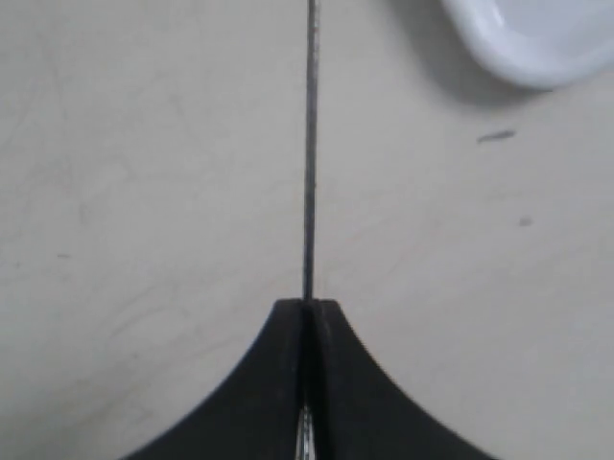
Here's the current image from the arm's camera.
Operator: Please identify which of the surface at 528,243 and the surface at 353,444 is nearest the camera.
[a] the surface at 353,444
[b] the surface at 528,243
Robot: a
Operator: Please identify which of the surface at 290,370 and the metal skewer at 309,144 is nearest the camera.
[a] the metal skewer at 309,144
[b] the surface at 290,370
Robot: b
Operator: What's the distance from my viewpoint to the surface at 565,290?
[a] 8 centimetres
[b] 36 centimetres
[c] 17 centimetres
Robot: c
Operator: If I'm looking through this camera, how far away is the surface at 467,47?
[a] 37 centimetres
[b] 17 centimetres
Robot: b
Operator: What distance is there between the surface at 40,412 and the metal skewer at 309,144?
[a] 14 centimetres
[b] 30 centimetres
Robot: a
